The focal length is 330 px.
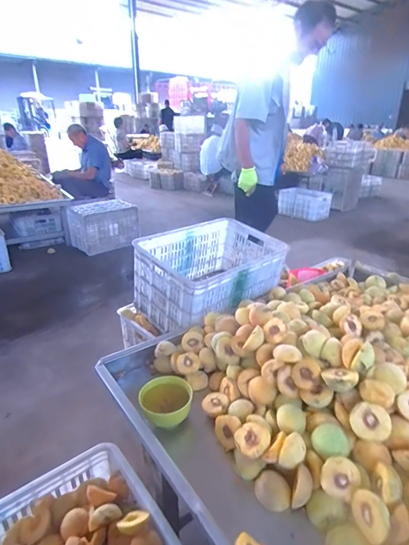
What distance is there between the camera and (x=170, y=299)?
108.1cm

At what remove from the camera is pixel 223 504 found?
1.936 ft

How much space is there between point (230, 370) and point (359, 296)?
0.600m

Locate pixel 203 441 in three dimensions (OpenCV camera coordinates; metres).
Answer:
(-0.002, 0.351, 0.693)

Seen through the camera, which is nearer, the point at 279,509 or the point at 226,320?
the point at 279,509

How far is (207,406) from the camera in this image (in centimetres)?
69.3

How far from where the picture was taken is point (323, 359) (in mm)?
665

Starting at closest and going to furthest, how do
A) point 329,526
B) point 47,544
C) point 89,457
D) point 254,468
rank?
point 329,526 < point 254,468 < point 47,544 < point 89,457

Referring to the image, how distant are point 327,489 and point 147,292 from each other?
0.816 m

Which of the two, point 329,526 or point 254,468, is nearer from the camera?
point 329,526

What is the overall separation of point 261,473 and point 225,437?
0.087 m

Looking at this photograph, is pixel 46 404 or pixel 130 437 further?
pixel 46 404

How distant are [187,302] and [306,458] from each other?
54.9 centimetres

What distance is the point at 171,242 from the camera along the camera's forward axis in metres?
1.266

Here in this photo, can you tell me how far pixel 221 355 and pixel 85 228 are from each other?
7.327 feet

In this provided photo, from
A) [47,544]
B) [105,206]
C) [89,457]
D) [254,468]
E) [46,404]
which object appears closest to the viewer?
[254,468]

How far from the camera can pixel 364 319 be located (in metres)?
0.865

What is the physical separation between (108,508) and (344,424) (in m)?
0.483

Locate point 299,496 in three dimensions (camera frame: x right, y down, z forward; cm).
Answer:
(14.9, 35.4, 52.6)

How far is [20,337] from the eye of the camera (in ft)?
5.334

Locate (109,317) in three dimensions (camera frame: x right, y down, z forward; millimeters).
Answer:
(-478, 229, 1681)

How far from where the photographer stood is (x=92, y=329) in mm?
1625

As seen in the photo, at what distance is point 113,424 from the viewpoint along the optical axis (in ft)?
3.898
